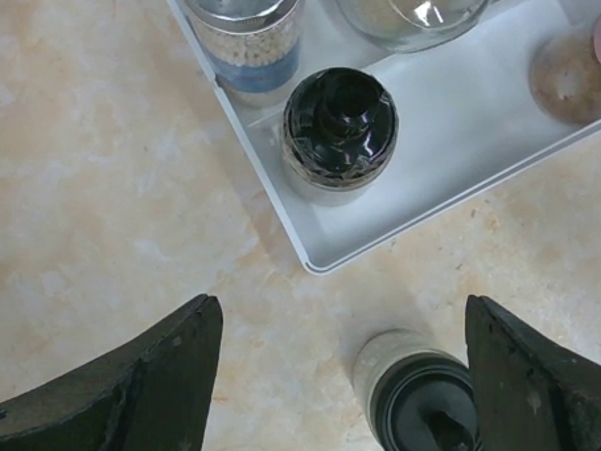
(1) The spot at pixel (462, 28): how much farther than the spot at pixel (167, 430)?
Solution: roughly 9.0 inches
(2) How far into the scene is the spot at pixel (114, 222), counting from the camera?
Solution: roughly 15.6 inches
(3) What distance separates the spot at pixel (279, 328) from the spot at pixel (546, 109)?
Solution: roughly 9.6 inches
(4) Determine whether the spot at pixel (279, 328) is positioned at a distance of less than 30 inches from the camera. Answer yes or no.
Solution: yes
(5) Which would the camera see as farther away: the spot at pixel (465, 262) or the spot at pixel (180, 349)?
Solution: the spot at pixel (465, 262)
